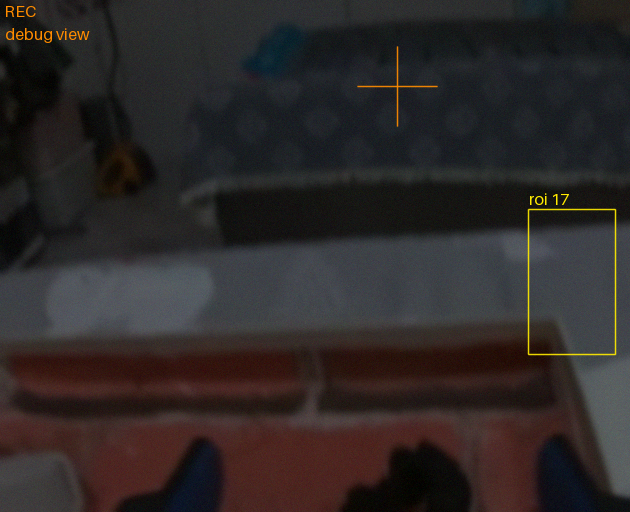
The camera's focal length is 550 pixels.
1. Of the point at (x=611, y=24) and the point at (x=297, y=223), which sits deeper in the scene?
the point at (x=611, y=24)
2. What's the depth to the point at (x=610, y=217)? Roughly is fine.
about 1.4 m
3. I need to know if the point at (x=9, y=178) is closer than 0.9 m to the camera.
no
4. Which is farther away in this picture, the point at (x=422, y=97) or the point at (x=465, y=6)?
the point at (x=465, y=6)
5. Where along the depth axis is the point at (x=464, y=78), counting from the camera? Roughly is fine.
about 1.3 m
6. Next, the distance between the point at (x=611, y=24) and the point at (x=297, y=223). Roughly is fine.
about 2.6 m
